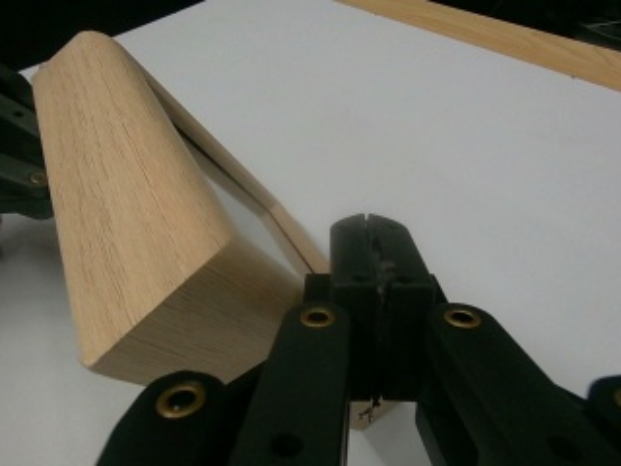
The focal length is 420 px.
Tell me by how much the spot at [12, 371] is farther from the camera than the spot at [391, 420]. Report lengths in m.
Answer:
0.04 m, approximately.
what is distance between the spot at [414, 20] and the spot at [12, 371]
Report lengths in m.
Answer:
~0.44 m
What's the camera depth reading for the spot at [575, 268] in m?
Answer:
About 0.19 m.
